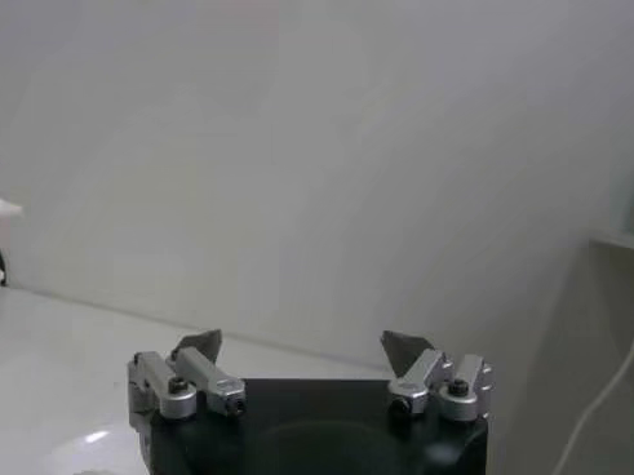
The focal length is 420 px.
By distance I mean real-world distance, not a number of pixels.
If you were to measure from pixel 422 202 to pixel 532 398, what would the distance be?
336mm

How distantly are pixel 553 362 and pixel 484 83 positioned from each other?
0.407 meters

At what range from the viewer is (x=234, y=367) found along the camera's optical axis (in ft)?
1.867

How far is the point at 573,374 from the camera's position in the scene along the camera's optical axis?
2.094 ft

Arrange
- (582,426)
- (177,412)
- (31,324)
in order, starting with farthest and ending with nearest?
(582,426) > (31,324) > (177,412)

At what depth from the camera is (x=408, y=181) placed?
0.603m

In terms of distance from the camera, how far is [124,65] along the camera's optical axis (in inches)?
23.30

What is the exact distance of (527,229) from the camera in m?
0.604

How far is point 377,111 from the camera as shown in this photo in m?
0.590

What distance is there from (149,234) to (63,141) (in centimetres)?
19.0

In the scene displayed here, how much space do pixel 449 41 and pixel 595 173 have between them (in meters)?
0.260

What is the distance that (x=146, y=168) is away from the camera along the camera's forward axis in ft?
2.015

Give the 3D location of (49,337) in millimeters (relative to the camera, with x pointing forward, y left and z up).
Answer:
(516, 345, -129)

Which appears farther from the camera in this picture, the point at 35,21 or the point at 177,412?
the point at 35,21

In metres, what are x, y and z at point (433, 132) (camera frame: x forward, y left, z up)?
(0.589, -0.157, 0.143)

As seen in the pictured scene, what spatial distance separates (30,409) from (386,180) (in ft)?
1.641

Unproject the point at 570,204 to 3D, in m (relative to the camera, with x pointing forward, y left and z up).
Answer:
(0.595, -0.340, 0.044)

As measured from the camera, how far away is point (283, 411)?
0.146 meters

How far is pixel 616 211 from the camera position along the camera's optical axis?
0.594 meters

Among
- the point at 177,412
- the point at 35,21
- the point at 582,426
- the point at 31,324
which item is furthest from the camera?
the point at 582,426

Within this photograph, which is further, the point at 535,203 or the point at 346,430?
the point at 535,203

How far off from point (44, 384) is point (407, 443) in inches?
17.41

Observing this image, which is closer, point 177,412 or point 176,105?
point 177,412
